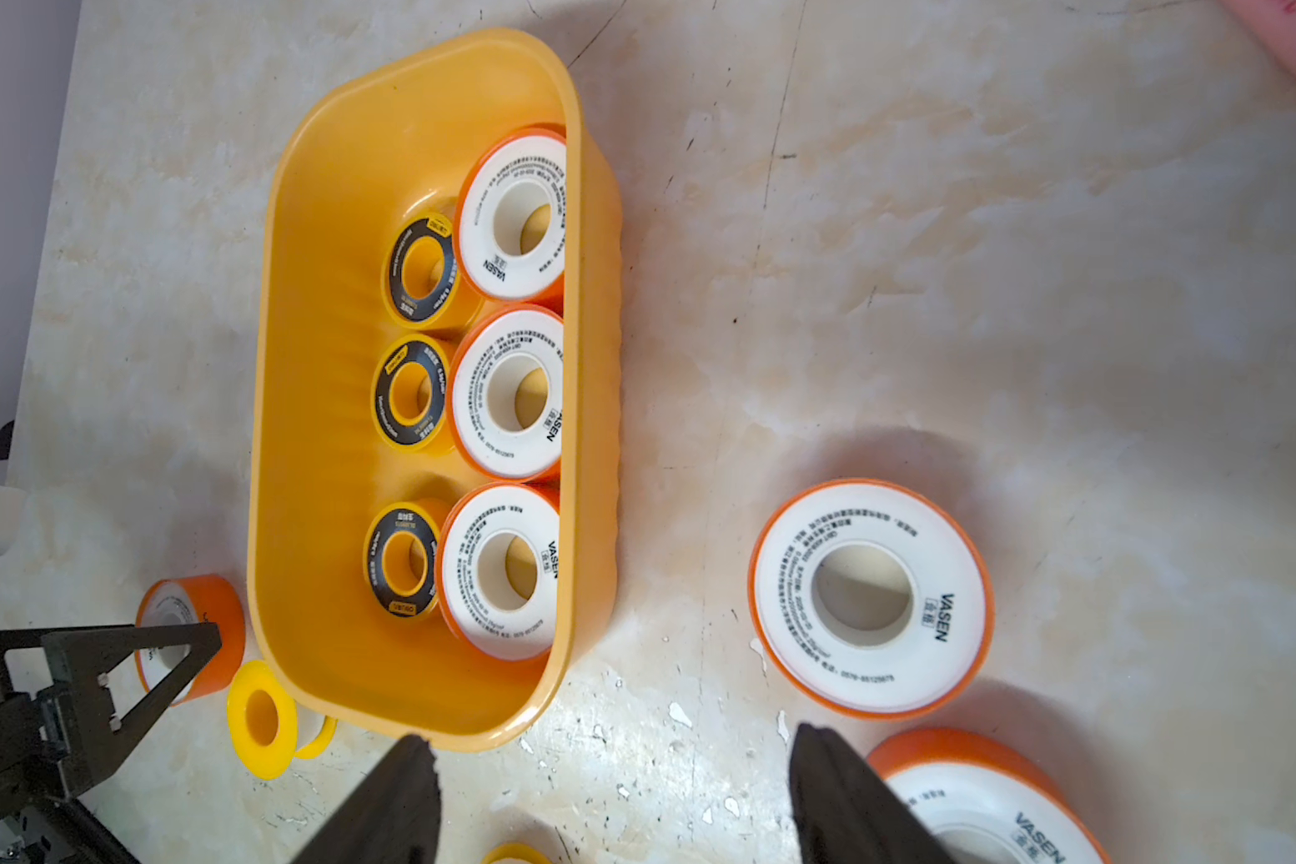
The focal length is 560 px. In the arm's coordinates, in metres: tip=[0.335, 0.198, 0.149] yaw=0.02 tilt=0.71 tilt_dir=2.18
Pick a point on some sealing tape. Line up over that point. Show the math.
Sealing tape: pixel (870, 581)
Going straight down, the gripper lands at: (758, 638)
Offset right in the picture ≈ 0.035 m
Offset up in the picture ≈ 0.018 m
Picture right, in the arm's axes = (cos(yaw), sin(yaw)) = (cos(0.02), sin(0.02)) = (1.000, 0.020)
Picture up, in the arm's axes = (-sin(yaw), cos(yaw)) = (-0.020, 1.000)
Move = offset right · picture right + offset up · picture up = 0.035 · (1.000, 0.020) + 0.018 · (-0.020, 1.000) = (0.035, 0.019) m
Target = tip + move = (0.335, 0.198) + (0.035, 0.019) = (0.370, 0.217) m
Distance to move = √(0.035² + 0.019²) = 0.040 m
Lined up to begin with (within 0.02 m)? 0.040 ≥ 0.02, so no
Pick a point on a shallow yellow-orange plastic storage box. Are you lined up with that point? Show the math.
Shallow yellow-orange plastic storage box: pixel (386, 147)
Going straight down, the gripper lands at: (758, 638)
Offset right in the picture ≈ -0.167 m
Offset up in the picture ≈ 0.202 m
Picture right, in the arm's axes = (cos(yaw), sin(yaw)) = (cos(0.02), sin(0.02)) = (1.000, 0.020)
Picture up, in the arm's axes = (-sin(yaw), cos(yaw)) = (-0.020, 1.000)
Move = offset right · picture right + offset up · picture up = -0.167 · (1.000, 0.020) + 0.202 · (-0.020, 1.000) = (-0.171, 0.199) m
Target = tip + move = (0.335, 0.198) + (-0.171, 0.199) = (0.164, 0.397) m
Distance to move = √((-0.171)² + 0.199²) = 0.262 m
Lined up (within 0.02 m)? 0.262 ≥ 0.02, so no
